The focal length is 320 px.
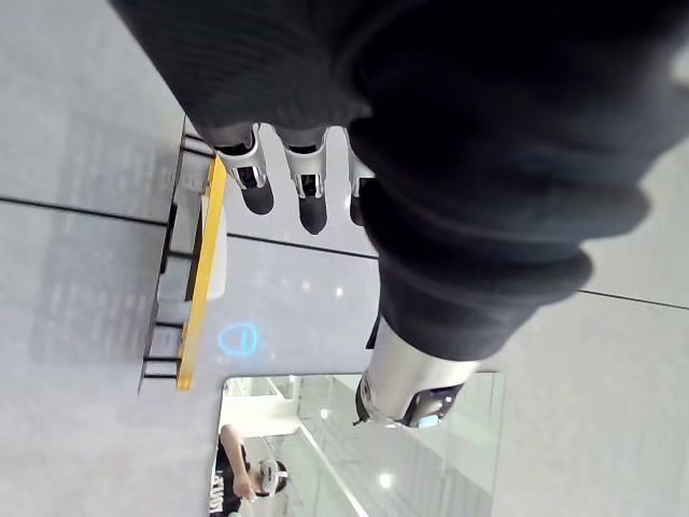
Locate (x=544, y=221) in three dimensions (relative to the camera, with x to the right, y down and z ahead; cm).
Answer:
(3.8, -1.0, 6.6)

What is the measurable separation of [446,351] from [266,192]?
0.13m

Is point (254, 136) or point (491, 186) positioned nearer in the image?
point (491, 186)

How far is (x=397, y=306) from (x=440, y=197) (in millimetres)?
54

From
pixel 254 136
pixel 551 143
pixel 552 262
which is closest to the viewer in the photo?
pixel 551 143

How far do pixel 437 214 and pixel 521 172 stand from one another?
0.02 metres

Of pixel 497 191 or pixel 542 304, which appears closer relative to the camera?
pixel 497 191

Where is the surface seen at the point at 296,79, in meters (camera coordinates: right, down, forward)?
(-0.012, -0.041, 0.070)

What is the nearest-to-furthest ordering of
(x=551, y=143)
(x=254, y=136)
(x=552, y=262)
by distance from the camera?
(x=551, y=143) < (x=552, y=262) < (x=254, y=136)

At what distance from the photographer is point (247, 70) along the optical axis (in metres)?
0.07

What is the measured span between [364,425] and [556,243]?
536 mm

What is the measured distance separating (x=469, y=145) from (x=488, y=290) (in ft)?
0.12

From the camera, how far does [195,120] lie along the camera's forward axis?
90 millimetres

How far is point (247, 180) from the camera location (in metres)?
0.16

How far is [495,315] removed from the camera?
10.1 centimetres

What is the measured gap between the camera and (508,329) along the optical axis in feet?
0.37

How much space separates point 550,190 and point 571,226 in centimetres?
1.1

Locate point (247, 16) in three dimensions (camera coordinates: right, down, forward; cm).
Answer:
(-1.9, -4.5, 5.8)

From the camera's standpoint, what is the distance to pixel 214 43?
2.48 inches

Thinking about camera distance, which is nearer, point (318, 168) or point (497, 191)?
point (497, 191)

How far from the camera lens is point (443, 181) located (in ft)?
0.21

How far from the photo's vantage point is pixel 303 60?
0.07 meters

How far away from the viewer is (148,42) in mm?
64
